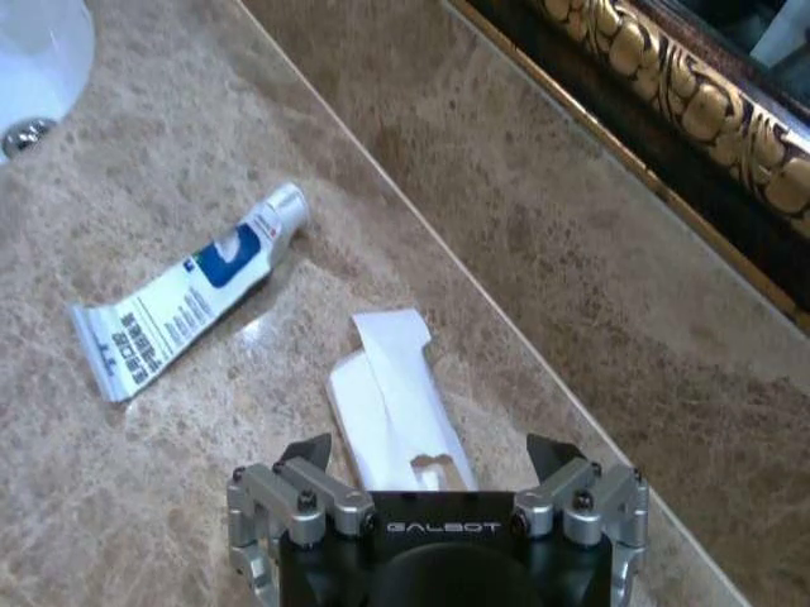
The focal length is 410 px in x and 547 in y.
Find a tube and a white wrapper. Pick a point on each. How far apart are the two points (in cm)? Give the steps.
Tube: at (190, 294), depth: about 26.4 cm
White wrapper: at (395, 402), depth: about 23.9 cm
Difference in the image plane: about 14.1 cm
Depth difference = 26.4 - 23.9 = 2.5 cm
Distance = sqrt(difference in the image plane^2 + depth difference^2) = sqrt(14.1^2 + 2.5^2) = 14.3 cm
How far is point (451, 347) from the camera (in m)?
0.30
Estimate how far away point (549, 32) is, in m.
0.22
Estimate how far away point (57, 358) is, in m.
0.23
